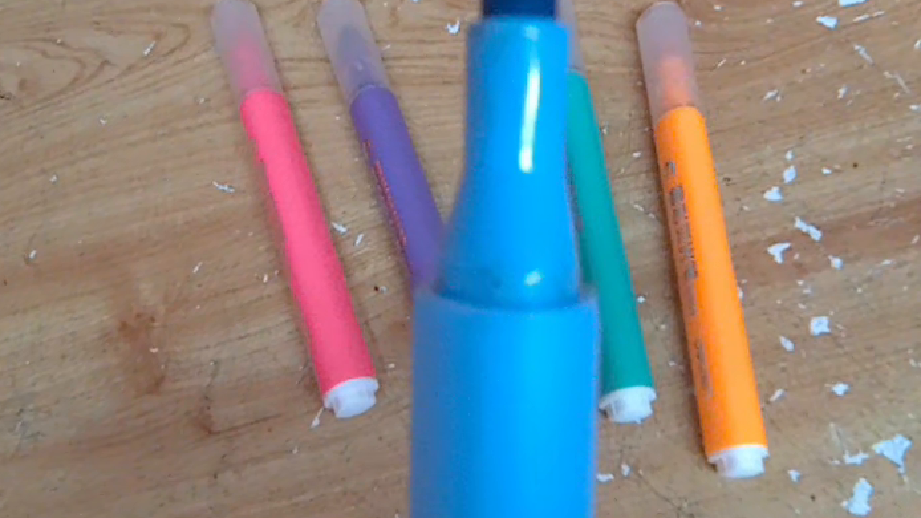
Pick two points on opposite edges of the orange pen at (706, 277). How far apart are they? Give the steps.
True size: about 13.4 cm
Opposite edges: (660, 3), (741, 477)
Apparent size = sqrt((741 - 660)^2 + (477 - 3)^2) = 481 px
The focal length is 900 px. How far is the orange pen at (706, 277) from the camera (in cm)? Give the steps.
Depth = focal length * true size / apparent size = 900 * 13.4 / 481 = 25.1 cm
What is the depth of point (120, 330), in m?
0.263
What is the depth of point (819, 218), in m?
0.262
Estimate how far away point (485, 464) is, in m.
0.067
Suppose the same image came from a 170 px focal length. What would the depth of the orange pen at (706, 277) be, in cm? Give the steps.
Depth = focal length * true size / apparent size = 170 * 13.4 / 481 = 4.7 cm
